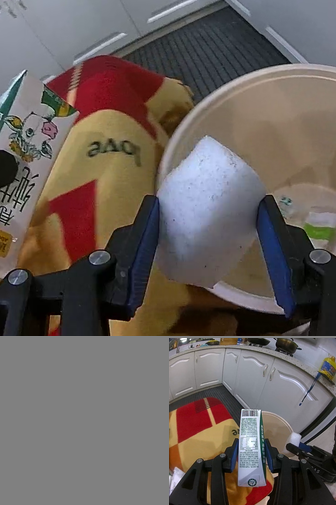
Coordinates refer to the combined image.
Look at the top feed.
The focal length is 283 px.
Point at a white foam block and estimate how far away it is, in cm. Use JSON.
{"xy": [208, 206], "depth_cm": 10.0}
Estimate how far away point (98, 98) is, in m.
0.293
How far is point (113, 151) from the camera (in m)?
0.240
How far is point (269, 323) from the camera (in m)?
0.478
